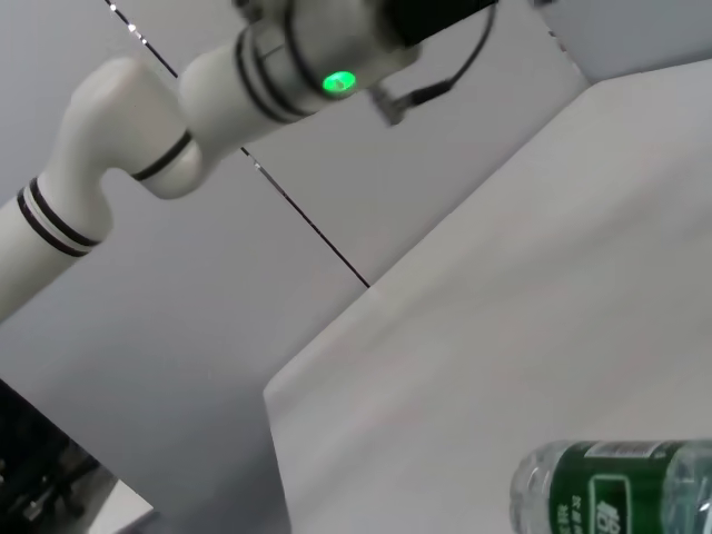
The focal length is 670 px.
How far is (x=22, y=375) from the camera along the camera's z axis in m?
0.797

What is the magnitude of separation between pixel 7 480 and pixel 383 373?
3.862 m

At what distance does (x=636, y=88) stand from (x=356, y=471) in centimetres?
54.2

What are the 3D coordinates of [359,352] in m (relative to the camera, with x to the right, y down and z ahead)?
(-0.004, 0.091, 0.736)

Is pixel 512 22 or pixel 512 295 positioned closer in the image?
pixel 512 295

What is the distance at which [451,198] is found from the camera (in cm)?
90.5

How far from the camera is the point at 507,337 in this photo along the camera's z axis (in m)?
0.547

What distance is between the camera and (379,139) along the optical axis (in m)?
0.868

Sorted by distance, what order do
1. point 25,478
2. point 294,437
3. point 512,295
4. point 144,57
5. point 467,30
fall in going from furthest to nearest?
point 25,478 → point 467,30 → point 144,57 → point 294,437 → point 512,295

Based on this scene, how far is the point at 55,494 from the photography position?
4.006 m

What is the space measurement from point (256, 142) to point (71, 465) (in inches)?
162.70

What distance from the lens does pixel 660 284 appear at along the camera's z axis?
18.25 inches

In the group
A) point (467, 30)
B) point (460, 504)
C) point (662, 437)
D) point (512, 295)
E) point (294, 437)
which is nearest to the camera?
point (662, 437)

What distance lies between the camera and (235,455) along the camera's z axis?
0.885 metres

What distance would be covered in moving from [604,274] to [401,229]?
0.401 meters

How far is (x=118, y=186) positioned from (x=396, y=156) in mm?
343

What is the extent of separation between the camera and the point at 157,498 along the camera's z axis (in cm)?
87.1

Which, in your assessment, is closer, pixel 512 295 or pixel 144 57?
pixel 512 295

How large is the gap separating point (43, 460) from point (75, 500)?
33.4 cm

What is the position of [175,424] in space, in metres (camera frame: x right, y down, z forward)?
(-0.238, 0.197, 0.857)

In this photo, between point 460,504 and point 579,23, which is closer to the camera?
point 460,504

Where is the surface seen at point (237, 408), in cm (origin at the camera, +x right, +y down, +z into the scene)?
(-16.3, 18.2, 87.5)

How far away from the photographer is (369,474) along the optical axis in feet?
1.744
